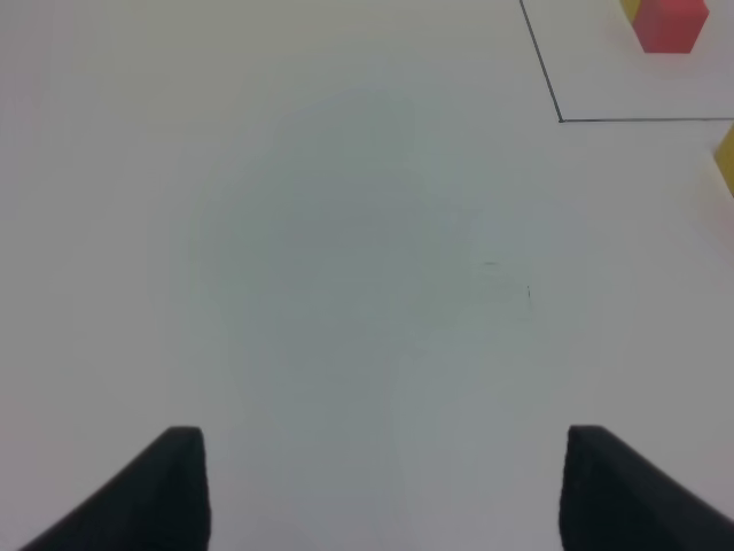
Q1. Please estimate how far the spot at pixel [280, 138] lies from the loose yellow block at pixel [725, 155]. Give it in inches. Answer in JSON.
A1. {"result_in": 12.0}

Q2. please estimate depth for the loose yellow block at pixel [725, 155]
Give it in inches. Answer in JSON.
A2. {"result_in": 18.8}

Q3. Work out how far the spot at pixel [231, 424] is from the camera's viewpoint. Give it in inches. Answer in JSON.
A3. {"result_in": 14.4}

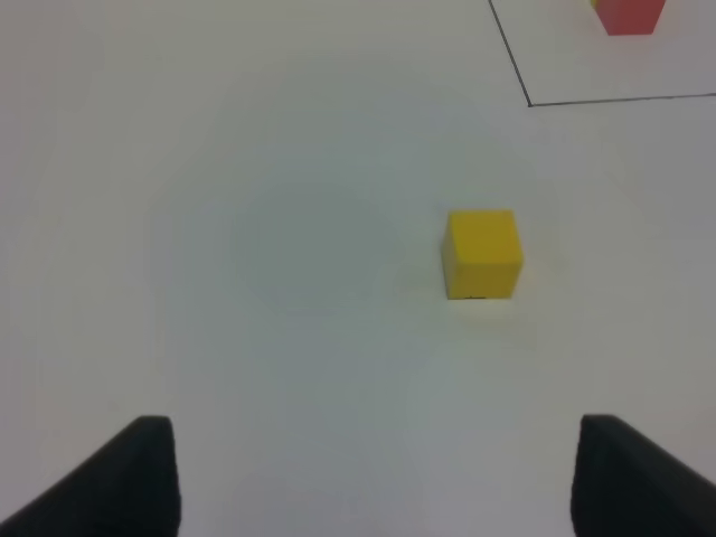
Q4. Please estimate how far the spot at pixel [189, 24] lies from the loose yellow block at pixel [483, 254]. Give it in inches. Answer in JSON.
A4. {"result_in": 13.3}

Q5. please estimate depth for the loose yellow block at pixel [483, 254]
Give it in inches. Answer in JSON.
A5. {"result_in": 15.0}

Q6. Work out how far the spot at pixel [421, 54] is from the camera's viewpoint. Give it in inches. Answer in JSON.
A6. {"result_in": 21.5}

